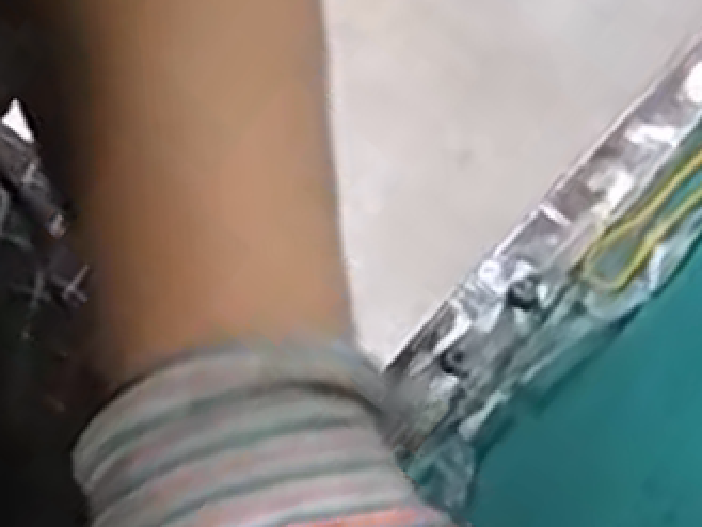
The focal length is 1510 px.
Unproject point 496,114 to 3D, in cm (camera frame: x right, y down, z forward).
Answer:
(13.2, -13.5, 135.7)

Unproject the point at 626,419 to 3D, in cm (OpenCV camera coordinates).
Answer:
(7.1, 4.0, 38.4)

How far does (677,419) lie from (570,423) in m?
0.03

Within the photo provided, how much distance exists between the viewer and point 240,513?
0.837 ft

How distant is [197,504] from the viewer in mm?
259

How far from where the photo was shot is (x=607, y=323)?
0.40 metres

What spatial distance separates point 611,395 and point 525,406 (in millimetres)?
23

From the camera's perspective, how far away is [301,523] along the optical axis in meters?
0.26

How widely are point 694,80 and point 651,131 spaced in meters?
0.02

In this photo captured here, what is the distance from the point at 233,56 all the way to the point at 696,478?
15.7 centimetres

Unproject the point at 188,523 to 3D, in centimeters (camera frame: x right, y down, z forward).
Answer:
(-2.7, 4.4, 25.7)

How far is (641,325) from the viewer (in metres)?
0.40

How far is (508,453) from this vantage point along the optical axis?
1.240ft

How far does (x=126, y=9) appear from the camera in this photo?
1.056ft

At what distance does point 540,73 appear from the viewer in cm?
134.1

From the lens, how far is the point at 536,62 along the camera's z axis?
4.420 ft
